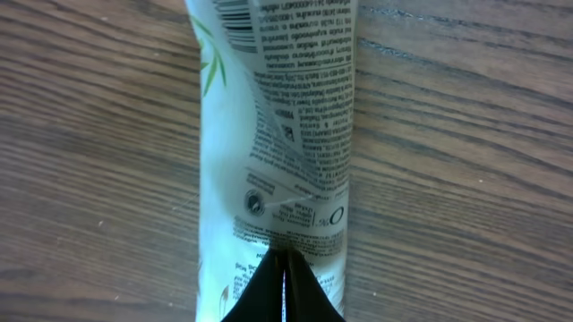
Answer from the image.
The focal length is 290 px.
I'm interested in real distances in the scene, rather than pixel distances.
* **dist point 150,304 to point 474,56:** 20 cm
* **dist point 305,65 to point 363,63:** 4 cm
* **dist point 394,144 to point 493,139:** 4 cm
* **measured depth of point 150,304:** 16 cm
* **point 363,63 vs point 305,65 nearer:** point 305,65
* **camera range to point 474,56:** 10 cm
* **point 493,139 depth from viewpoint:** 11 cm
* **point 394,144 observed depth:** 12 cm
